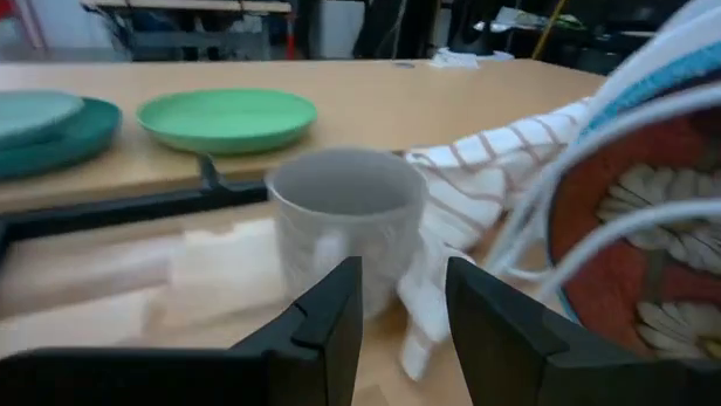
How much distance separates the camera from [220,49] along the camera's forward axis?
2983mm

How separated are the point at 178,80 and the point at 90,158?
17.07 inches

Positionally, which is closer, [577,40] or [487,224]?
[487,224]

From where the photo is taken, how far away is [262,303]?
0.272 metres

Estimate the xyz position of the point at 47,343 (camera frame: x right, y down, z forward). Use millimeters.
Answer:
(-195, 87, 230)

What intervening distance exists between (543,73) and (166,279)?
1.311 metres

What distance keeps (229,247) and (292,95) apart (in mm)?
388

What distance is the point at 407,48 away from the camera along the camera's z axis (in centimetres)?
339.5

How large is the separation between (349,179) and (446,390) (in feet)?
0.516

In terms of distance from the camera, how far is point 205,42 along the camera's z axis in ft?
8.953

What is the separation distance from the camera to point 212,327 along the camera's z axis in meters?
0.250

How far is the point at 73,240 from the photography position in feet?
1.049

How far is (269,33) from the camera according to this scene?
2.991 metres

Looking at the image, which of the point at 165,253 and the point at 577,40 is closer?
the point at 165,253

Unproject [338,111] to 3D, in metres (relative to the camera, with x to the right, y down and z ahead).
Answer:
(-0.041, -0.170, 0.707)

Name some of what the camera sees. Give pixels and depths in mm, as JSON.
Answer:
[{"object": "cup", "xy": [349, 222], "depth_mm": 214}]

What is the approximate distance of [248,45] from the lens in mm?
3007

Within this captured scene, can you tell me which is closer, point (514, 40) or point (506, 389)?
point (506, 389)
